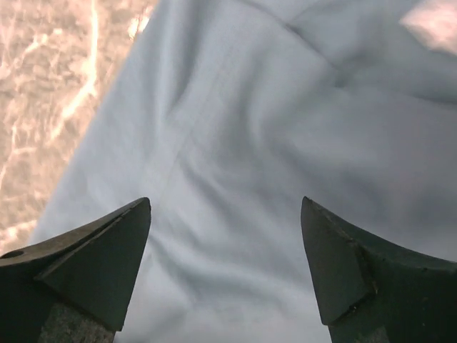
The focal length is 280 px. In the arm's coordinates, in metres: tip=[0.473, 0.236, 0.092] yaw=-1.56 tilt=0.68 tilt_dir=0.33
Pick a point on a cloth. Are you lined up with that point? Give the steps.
Cloth: pixel (246, 107)
Where the gripper would land if it went straight down: (248, 176)
Gap right in the image: about 0.000 m
Gap up in the image: about 0.049 m
Image right, in the arm's axes = (cos(yaw), sin(yaw)) = (cos(-1.56), sin(-1.56)) = (0.011, -1.000)
Image up, in the arm's axes = (-sin(yaw), cos(yaw)) = (1.000, 0.011)
Move = gap right * image right + gap up * image up = 0.000 * (0.011, -1.000) + 0.049 * (1.000, 0.011) = (0.049, 0.001) m
New position = tip + move = (0.473, 0.236) + (0.049, 0.001) = (0.522, 0.237) m
Length of the move = sqrt(0.049^2 + 0.001^2) = 0.049 m
Lined up (within 0.02 m)? 0.049 >= 0.02, so no
